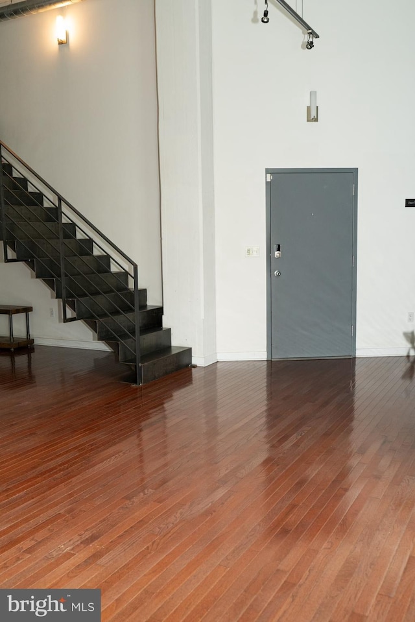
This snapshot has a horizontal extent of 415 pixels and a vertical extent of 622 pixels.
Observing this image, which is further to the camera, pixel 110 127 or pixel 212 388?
pixel 110 127

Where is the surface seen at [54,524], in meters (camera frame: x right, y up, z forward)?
(-0.81, -1.12, 2.96)

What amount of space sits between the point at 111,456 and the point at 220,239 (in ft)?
11.4

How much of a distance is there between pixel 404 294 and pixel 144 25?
14.8ft

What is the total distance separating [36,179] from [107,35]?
2.10 meters

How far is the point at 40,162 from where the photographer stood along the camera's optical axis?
771 centimetres

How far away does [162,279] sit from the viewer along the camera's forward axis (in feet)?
22.5

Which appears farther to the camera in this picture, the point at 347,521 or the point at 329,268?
the point at 329,268

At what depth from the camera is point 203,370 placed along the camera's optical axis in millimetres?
6363

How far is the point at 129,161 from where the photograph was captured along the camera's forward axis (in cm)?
713

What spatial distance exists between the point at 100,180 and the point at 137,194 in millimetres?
583

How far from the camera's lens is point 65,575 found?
2473 millimetres

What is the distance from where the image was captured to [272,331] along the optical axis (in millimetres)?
6805

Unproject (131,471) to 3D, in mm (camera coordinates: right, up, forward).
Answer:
(-490, -1034, 3627)

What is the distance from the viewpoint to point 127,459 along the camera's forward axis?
3.83 meters

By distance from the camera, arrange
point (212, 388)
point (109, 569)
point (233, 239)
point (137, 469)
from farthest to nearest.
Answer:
point (233, 239), point (212, 388), point (137, 469), point (109, 569)

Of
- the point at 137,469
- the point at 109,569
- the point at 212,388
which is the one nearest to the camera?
the point at 109,569

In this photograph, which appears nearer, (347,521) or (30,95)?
(347,521)

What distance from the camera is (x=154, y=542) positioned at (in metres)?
2.77

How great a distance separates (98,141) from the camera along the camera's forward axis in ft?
23.9

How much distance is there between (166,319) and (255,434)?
2744 millimetres

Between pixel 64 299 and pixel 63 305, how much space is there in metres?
0.07

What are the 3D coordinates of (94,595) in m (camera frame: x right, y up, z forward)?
(-0.47, -1.18, 2.34)
